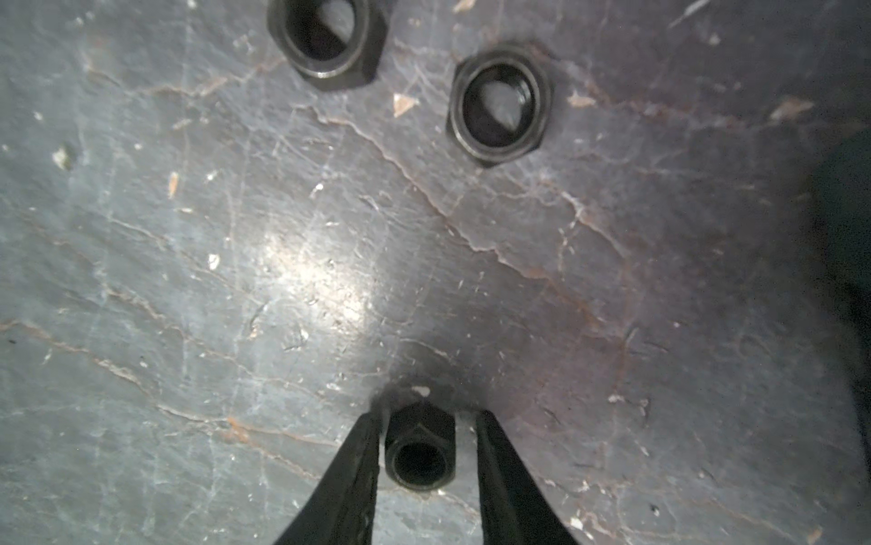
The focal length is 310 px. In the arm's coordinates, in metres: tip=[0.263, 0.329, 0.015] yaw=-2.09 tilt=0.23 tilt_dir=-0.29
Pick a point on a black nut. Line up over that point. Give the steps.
Black nut: pixel (419, 453)
Going straight down, the gripper lands at: (430, 437)
Gap right in the image ≈ -0.003 m
Gap up in the image ≈ -0.003 m
Image right, in the arm's axes = (cos(yaw), sin(yaw)) = (cos(-2.09), sin(-2.09)) = (-0.496, -0.868)
Image up, in the arm's axes = (-sin(yaw), cos(yaw)) = (0.868, -0.496)
Move = gap right * image right + gap up * image up = -0.003 * (-0.496, -0.868) + (-0.003) * (0.868, -0.496) = (-0.001, 0.004) m
Goal = tip + move = (0.263, 0.329) + (-0.001, 0.004) = (0.262, 0.333) m
Length of the move = sqrt((-0.001)^2 + 0.004^2) = 0.004 m
Lined up to begin with (within 0.02 m)? 0.004 < 0.02, so yes
